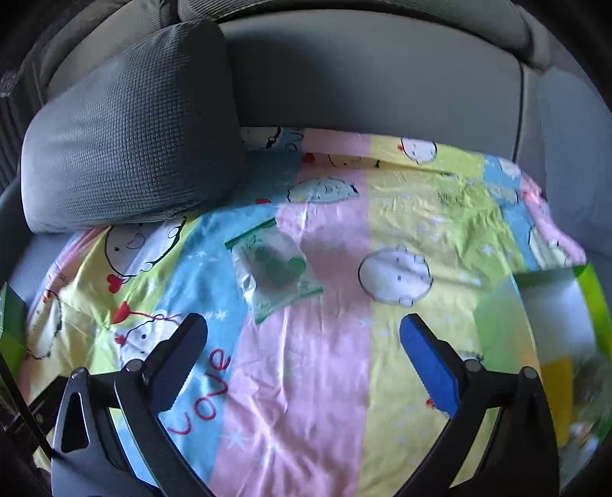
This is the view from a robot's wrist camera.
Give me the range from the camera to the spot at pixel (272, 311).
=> approx. 18.3 cm
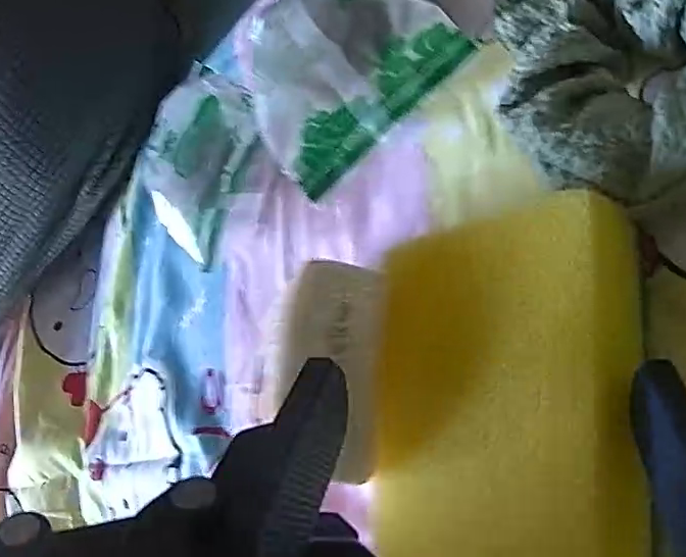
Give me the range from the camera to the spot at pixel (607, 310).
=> approx. 10.8 cm
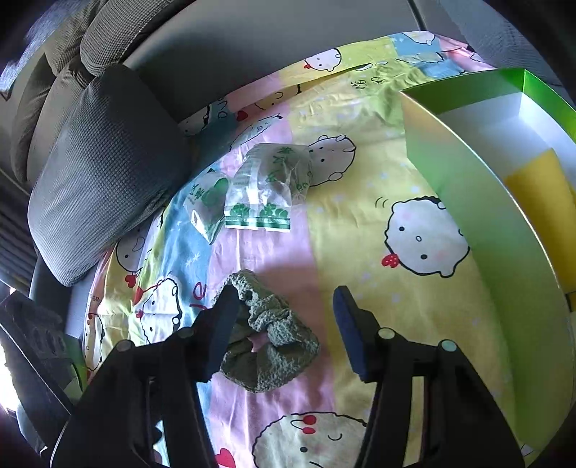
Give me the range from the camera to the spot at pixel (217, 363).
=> approx. 7.5 cm
